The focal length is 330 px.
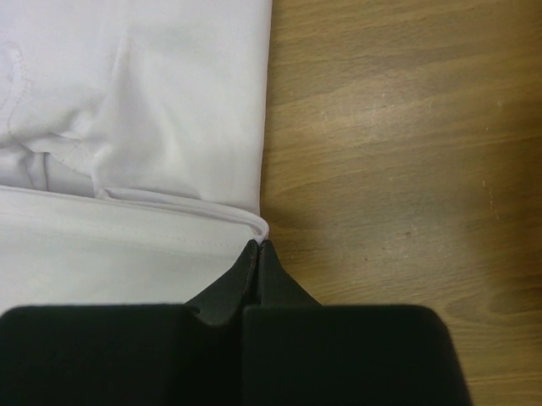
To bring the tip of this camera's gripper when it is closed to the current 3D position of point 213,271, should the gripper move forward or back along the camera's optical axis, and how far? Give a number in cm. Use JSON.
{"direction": "forward", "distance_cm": 2.7}

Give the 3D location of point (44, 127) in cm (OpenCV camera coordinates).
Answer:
(-11.7, -4.0, 16.7)

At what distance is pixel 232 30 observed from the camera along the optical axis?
6.32 inches

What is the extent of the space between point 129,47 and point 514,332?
0.26m

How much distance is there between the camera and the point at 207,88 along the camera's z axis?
0.544 ft

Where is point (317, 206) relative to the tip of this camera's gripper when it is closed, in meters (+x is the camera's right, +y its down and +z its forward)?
(0.030, -0.019, 0.031)

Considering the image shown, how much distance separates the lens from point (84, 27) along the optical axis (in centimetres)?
16.4

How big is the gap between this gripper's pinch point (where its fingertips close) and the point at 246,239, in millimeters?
21

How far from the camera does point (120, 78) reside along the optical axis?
0.540ft

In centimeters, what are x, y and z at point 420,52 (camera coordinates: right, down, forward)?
(7.3, -7.6, 16.4)

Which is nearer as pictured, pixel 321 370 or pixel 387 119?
pixel 321 370

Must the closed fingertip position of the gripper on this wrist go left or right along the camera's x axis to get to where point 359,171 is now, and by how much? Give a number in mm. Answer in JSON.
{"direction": "right", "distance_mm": 52}

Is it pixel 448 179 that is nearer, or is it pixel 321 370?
pixel 321 370

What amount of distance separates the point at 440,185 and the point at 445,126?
0.03m

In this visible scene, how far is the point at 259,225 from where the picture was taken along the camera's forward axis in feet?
0.56

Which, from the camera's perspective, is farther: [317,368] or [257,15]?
[257,15]

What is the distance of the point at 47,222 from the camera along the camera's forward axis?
171 millimetres

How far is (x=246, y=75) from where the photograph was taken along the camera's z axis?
164 mm

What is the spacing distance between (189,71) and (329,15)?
0.07 meters

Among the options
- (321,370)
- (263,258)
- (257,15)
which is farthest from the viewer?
(257,15)

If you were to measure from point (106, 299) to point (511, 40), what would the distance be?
0.823 feet

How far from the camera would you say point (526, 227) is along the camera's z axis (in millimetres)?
174

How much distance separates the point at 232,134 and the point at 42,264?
0.423 ft

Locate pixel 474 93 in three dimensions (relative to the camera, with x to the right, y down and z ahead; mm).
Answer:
(101, -56, 165)

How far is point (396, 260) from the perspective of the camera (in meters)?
0.18

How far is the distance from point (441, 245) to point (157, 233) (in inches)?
5.94

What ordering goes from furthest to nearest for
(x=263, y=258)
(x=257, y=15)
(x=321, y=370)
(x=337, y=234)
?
(x=337, y=234) → (x=257, y=15) → (x=263, y=258) → (x=321, y=370)
